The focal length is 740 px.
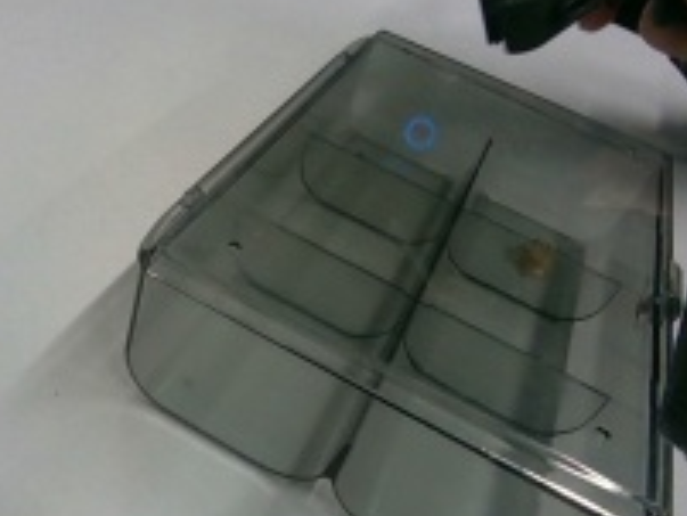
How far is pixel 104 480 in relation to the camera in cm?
17.3

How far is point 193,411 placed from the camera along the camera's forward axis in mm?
189

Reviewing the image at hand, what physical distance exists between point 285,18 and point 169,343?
281 mm

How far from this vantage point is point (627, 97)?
18.78 inches

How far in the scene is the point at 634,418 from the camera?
192mm

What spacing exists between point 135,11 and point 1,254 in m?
0.191

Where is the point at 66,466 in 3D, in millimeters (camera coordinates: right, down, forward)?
(-67, 51, 172)

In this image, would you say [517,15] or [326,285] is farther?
[517,15]

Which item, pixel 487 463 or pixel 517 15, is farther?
pixel 517 15

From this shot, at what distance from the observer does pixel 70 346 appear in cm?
19.8

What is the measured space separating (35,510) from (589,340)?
193 mm

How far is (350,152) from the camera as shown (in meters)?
0.314

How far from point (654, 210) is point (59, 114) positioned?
8.76 inches

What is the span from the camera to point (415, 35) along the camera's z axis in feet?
1.467

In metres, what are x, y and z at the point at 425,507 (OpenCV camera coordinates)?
(0.018, 0.058, 0.176)

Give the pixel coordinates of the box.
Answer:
(418,305)

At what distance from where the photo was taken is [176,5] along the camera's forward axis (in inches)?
15.04

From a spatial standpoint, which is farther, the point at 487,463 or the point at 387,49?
the point at 387,49
